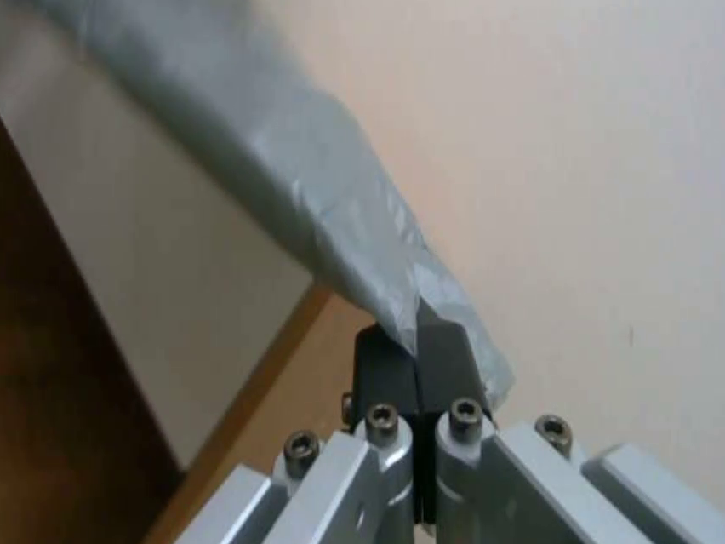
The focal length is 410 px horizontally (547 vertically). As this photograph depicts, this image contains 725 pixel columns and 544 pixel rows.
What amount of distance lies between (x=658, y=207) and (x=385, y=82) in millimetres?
358

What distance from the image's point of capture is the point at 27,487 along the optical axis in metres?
0.394

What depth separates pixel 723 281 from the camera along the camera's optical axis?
43.7 cm

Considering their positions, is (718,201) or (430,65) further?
(430,65)

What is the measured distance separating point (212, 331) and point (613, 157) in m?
0.469

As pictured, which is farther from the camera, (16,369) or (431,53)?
(431,53)

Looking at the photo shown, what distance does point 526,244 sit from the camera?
504mm

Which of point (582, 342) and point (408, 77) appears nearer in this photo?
point (582, 342)

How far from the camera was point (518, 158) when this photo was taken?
20.26 inches

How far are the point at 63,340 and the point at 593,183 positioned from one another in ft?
2.190

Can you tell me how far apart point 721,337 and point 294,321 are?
0.473m

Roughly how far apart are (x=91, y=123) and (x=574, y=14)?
0.528m

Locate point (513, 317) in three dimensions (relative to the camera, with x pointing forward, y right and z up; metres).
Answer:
(0.502, 0.186, -0.042)

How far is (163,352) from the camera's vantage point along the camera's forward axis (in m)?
0.262

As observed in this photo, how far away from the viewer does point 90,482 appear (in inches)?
17.30

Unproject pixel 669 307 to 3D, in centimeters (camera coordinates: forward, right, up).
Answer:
(45.2, 34.5, -3.0)

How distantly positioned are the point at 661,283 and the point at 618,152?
12.4 cm

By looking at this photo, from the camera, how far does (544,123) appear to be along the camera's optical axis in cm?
50.8

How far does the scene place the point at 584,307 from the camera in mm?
479

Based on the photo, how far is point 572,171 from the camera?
0.494 m

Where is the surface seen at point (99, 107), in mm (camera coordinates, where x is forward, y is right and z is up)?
(293, -184, 86)
